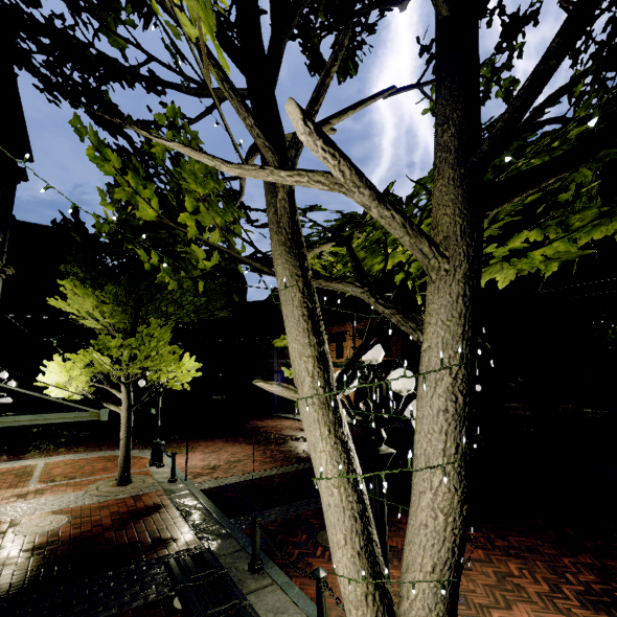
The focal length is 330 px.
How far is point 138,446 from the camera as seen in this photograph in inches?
635

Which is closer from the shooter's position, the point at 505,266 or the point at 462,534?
the point at 462,534

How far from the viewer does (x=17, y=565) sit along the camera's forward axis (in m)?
6.03

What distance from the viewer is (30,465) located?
12347 millimetres

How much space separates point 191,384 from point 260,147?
30431 mm

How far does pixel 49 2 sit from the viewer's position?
7378cm

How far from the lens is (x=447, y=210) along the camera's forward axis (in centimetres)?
215

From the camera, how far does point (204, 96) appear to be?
393cm

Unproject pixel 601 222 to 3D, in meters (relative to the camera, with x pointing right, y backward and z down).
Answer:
(1.66, -1.90, -0.49)

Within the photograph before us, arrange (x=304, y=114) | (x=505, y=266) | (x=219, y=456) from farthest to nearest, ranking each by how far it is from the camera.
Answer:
(x=219, y=456)
(x=505, y=266)
(x=304, y=114)

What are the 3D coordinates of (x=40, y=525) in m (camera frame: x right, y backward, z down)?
(-6.00, -7.44, 4.86)

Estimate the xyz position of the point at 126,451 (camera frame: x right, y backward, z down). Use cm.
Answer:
(-558, -1020, 438)

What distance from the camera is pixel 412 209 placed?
409 centimetres

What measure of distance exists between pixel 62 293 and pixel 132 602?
22929 mm

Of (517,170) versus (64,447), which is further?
(64,447)

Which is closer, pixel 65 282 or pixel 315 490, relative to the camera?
pixel 65 282

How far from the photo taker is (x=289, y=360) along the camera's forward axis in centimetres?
2965

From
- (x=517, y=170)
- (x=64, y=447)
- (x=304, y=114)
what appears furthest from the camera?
(x=64, y=447)

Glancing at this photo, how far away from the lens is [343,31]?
2155 mm

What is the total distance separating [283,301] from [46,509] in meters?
9.84

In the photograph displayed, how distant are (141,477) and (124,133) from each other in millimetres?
10313

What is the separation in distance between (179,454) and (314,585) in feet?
34.7

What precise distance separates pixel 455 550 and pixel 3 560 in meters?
8.46
